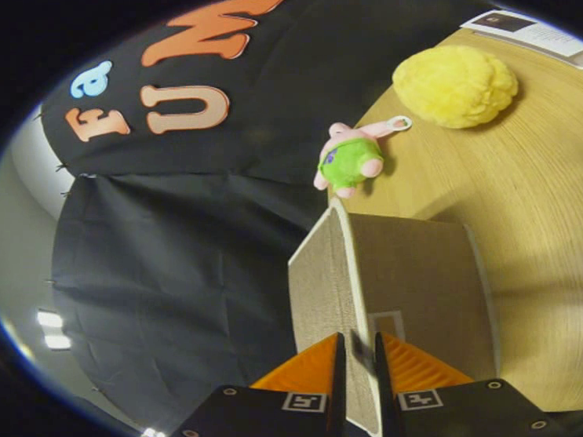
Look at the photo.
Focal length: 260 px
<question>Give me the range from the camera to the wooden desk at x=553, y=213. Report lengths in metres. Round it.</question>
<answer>That's 0.14 metres.</answer>
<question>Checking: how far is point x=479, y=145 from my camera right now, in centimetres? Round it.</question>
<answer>24 centimetres or so.</answer>
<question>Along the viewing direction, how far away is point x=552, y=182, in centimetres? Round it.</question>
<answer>15 centimetres.</answer>
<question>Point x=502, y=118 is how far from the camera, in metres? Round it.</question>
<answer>It's 0.20 metres away.</answer>
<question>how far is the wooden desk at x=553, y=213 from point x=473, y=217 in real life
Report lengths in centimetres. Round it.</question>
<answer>Close to 11 centimetres.</answer>
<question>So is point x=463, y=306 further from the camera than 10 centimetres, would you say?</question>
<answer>yep</answer>
